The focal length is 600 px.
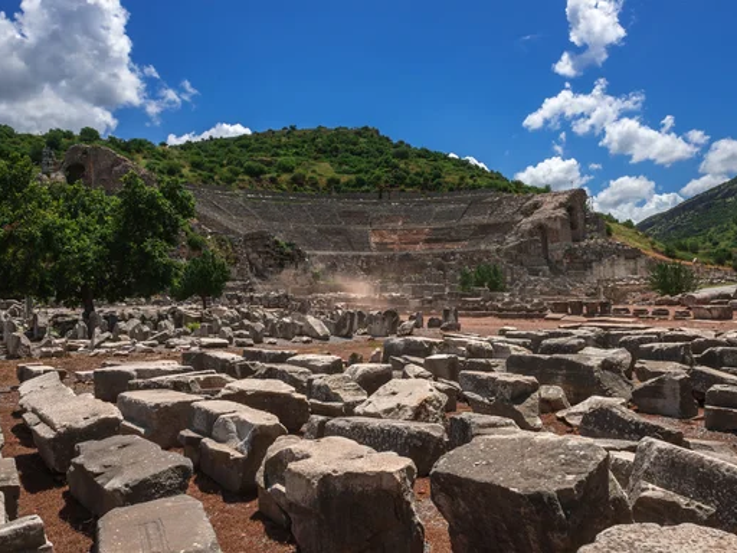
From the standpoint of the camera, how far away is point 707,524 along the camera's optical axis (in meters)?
3.65

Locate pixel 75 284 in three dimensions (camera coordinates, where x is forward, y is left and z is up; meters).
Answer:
(18.23, 8.65, -0.23)

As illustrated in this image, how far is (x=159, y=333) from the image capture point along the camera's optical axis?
17065 millimetres

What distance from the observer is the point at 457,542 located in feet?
12.1

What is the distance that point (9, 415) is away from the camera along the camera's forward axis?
8.03 metres

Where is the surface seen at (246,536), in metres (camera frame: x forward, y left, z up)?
(4.40, 0.88, -1.88)

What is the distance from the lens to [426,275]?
172ft

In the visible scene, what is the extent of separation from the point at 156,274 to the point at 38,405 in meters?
12.9

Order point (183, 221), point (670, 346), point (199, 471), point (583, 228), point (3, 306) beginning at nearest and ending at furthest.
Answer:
1. point (199, 471)
2. point (670, 346)
3. point (183, 221)
4. point (3, 306)
5. point (583, 228)

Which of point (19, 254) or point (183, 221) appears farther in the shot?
point (183, 221)

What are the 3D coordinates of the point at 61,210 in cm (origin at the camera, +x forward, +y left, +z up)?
(1952, 971, 207)

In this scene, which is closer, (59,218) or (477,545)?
(477,545)

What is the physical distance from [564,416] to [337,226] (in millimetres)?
58456

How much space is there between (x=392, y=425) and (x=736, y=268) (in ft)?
188

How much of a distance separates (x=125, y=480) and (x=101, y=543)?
3.21 ft

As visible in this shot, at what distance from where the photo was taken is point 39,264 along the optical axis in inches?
675

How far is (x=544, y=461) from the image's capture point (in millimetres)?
3517

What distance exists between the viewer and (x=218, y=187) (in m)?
70.2

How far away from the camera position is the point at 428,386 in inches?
269

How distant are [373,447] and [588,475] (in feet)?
7.46

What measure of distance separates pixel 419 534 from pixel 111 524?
1.85 meters

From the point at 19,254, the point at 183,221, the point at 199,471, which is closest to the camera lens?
the point at 199,471

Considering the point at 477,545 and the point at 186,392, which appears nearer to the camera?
the point at 477,545
